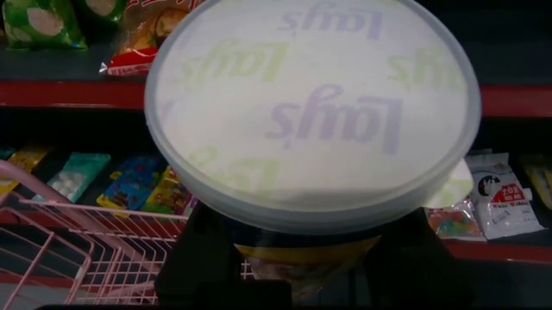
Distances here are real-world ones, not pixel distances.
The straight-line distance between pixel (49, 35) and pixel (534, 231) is 1.105 m.
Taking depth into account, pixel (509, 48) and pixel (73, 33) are 0.748 m apart.
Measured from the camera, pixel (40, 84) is 0.450 m away.
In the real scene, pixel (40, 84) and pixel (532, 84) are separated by 0.715 m, point to point.
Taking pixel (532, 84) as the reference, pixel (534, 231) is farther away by 0.296 m.
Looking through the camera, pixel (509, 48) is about 0.431 m away.
